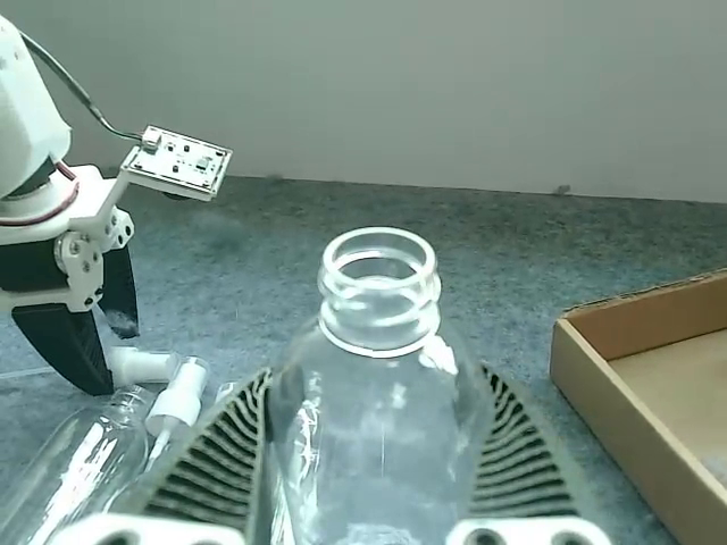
1. How far is pixel 126,460 away from pixel 102,235 in centimetres?
around 10.6 centimeters
2. How much more remote from the camera is pixel 102,235 than pixel 365,387 in centimetres?
around 14.5 centimeters
3. What's the z-distance of pixel 126,460 from the camera in centimetres?
around 23.1 centimeters
4. Are the camera and pixel 361,399 separated by more than 20 centimeters? (Y/N)
N
5. Give me the range from the camera to pixel 61,277. Give it in centimetres.
around 23.3 centimeters
6. Pixel 237,298 — depth in centimetres?
around 35.6 centimeters
7. i need the depth for pixel 72,48
Give it in centimetres.
around 50.8 centimeters
